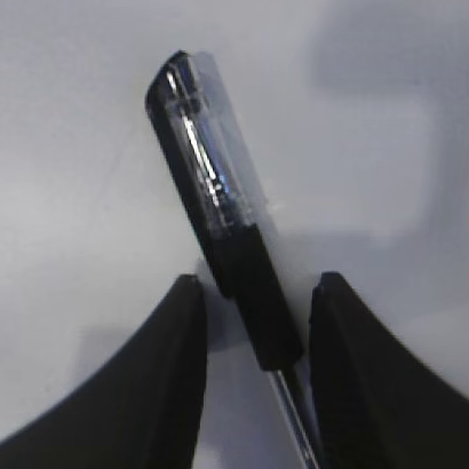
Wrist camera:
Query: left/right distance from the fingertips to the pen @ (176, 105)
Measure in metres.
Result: 0.017 metres left
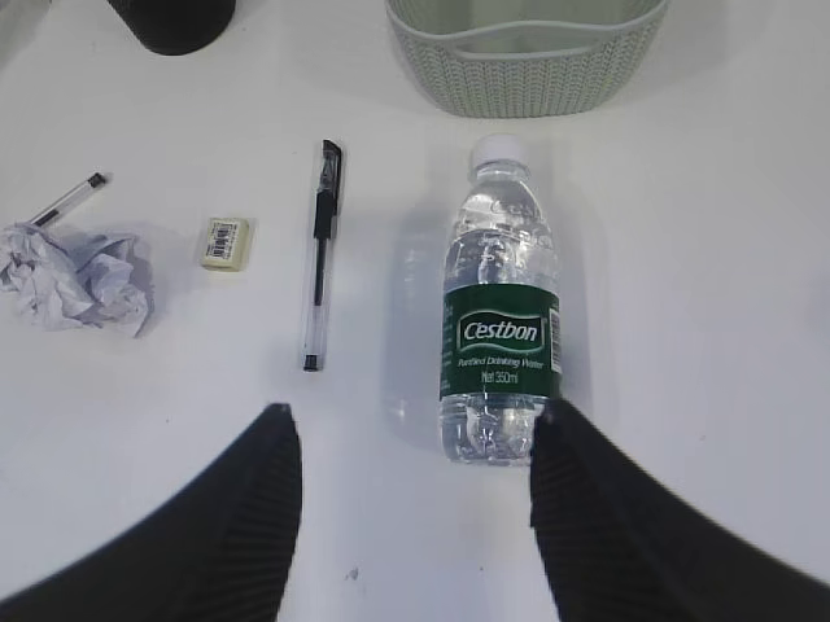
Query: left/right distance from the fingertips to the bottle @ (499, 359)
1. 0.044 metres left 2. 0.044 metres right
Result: 2.
